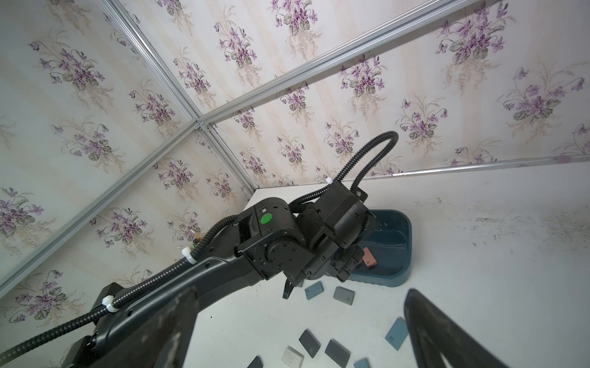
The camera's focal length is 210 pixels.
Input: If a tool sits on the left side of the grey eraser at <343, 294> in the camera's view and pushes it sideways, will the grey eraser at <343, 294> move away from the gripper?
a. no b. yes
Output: b
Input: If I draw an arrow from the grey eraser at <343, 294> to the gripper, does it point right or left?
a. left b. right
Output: a
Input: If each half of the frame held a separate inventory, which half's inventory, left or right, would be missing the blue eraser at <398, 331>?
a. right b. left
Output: b
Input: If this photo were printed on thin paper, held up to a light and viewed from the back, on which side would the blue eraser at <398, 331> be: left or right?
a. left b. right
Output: a
